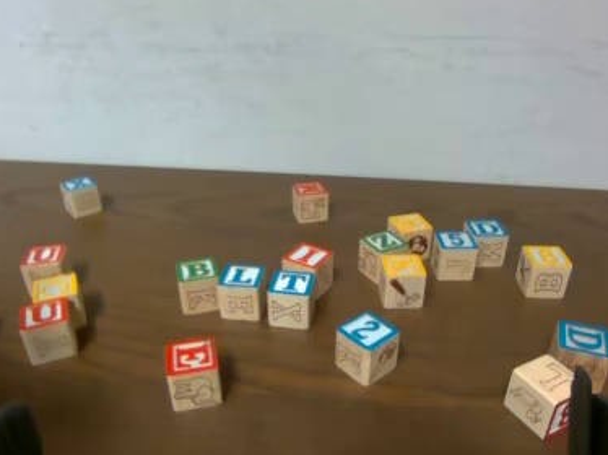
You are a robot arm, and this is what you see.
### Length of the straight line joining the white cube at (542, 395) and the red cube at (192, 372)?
195 millimetres

